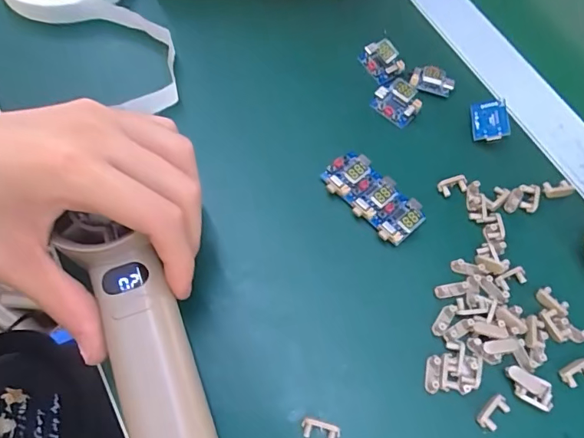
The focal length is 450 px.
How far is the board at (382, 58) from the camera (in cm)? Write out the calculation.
Endpoints: (369, 43), (395, 79)
Physical size ≈ 3.1 cm
Apparent size = √((395 - 369)² + (79 - 43)²) = 44 px
Distance from the camera = focal length · physical size / apparent size = 450 · 3.1 / 44 = 31.7 cm
